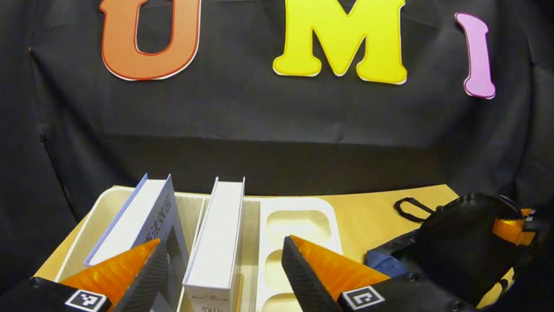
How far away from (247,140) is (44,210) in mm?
734

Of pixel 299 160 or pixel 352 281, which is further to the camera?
pixel 299 160

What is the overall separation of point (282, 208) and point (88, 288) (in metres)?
0.266

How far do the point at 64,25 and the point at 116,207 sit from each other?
1.930 ft

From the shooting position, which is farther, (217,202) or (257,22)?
(257,22)

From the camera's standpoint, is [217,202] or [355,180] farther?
[355,180]

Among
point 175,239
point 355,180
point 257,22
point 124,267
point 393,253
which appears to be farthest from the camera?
point 355,180

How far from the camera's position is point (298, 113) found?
1.827 ft

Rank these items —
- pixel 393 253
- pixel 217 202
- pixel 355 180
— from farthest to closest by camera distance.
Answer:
pixel 355 180 > pixel 393 253 > pixel 217 202

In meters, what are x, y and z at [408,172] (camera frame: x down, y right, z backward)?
(0.062, 0.416, -0.664)

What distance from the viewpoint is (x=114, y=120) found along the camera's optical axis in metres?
0.496

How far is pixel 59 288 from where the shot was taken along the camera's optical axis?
1.94 inches

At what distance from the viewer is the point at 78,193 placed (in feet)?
1.911

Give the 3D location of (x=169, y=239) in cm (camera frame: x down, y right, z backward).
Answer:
(11.8, -12.5, -25.2)

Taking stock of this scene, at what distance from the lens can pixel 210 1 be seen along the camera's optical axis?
16.47 inches

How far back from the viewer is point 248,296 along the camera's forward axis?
33.3 cm

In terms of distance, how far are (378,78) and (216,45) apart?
0.404 meters

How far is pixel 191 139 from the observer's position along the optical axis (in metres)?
0.550

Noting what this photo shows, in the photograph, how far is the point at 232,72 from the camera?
49.9cm

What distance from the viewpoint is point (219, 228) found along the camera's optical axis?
0.195m

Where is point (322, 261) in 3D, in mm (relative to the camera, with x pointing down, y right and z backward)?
(65, 27, -117)

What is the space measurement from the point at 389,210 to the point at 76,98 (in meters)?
0.925

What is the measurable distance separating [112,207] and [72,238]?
235mm
